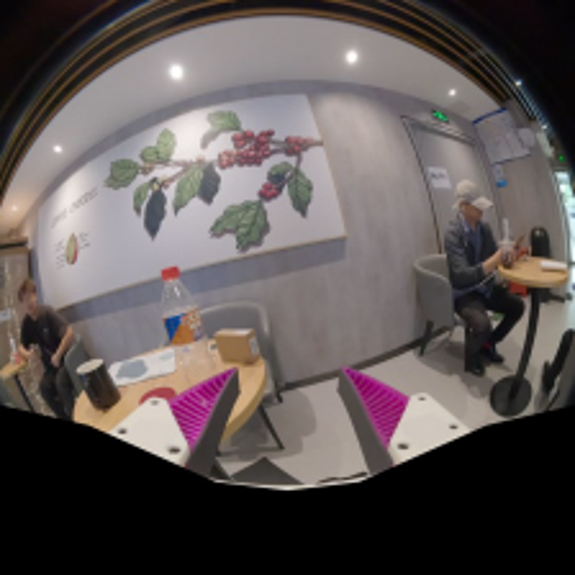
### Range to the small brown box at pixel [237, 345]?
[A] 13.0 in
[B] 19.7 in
[B] 19.7 in

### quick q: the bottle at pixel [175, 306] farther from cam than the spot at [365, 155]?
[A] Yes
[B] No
[B] No

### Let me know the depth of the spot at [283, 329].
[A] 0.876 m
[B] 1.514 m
[B] 1.514 m

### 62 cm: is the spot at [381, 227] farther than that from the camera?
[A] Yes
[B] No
[A] Yes

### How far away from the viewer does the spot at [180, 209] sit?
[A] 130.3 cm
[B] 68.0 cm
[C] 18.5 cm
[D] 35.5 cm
[A] 130.3 cm

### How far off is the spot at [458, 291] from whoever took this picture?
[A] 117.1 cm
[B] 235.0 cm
[A] 117.1 cm

